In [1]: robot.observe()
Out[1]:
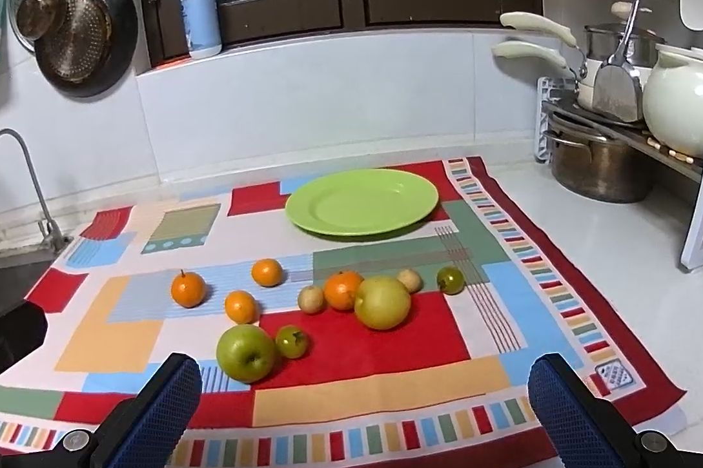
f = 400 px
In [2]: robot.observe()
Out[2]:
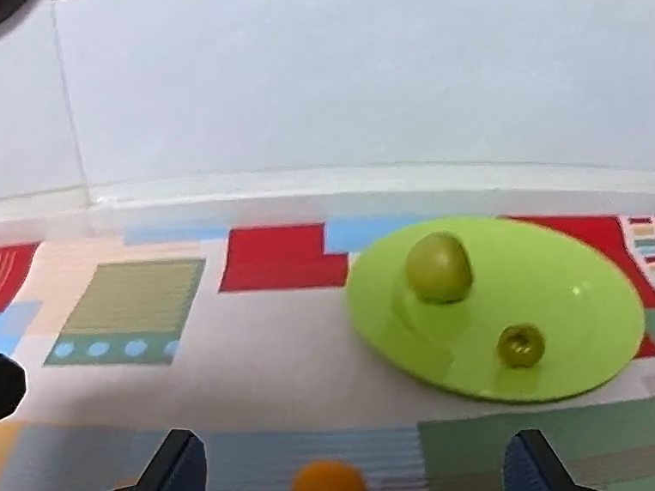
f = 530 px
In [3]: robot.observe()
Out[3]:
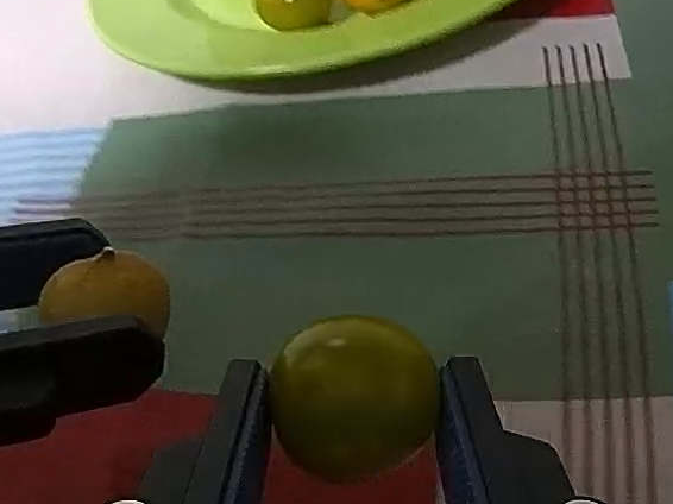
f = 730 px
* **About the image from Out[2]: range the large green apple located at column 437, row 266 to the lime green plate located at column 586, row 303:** 4.8 inches
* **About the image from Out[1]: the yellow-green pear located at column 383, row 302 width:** 2.1 inches
